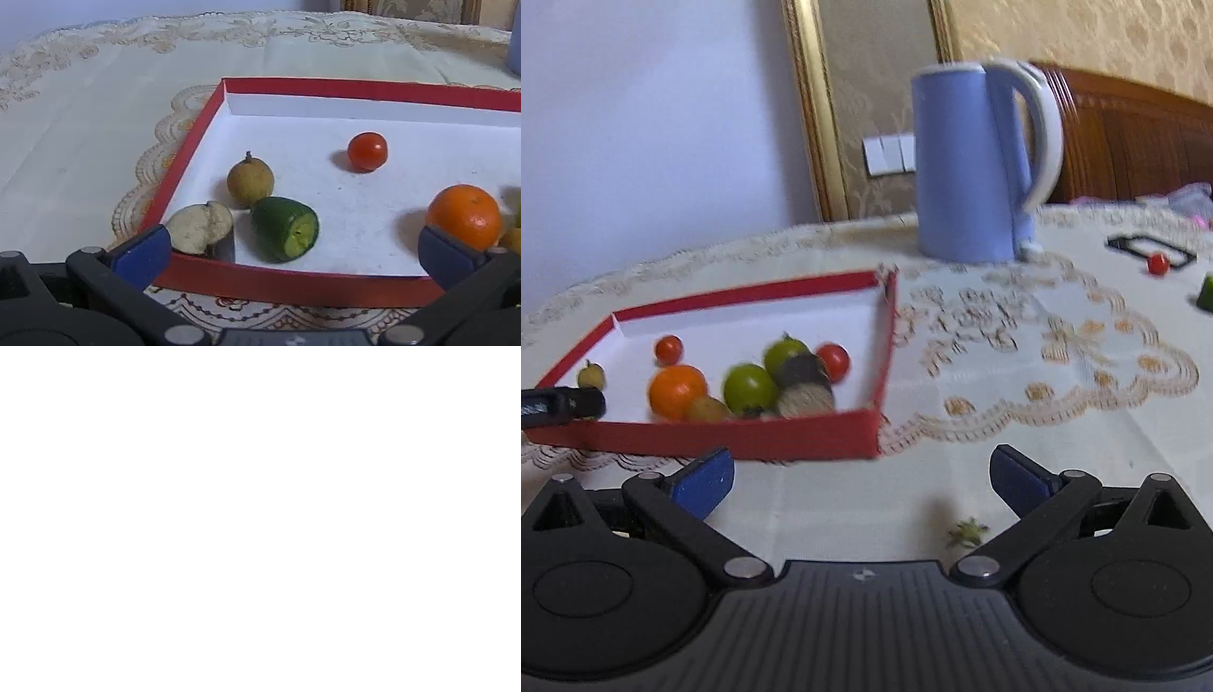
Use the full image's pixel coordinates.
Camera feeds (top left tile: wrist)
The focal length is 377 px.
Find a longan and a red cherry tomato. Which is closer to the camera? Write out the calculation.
Longan: pixel (249, 181), depth ≈ 21.1 cm
Red cherry tomato: pixel (367, 150), depth ≈ 24.4 cm
Compare the depths: 21.1 < 24.4
Answer: longan
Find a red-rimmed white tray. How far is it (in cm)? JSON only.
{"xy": [355, 88], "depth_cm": 30.0}
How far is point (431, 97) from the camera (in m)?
0.298
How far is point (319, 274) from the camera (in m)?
0.149
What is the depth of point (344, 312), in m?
0.163
